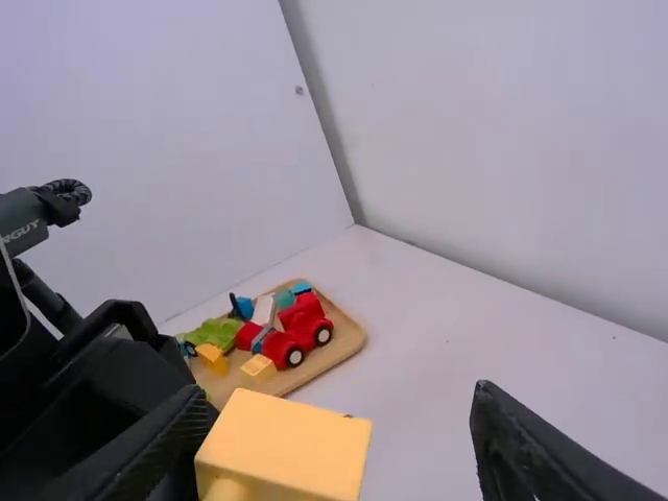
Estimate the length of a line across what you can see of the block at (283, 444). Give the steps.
Actual size ≈ 3.4 cm
Endpoints: (201, 444), (370, 444)
Apparent size = 370 - 201 = 169 px
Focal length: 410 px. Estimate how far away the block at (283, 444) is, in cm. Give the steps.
Distance from the camera = focal length * actual size / apparent size = 410 * 3.4 / 169 = 8.2 cm
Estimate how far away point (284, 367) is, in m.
0.528
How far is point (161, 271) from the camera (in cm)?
76.1
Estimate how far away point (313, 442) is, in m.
0.084
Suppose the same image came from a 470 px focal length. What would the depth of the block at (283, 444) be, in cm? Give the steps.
Distance from the camera = focal length * actual size / apparent size = 470 * 3.4 / 169 = 9.5 cm
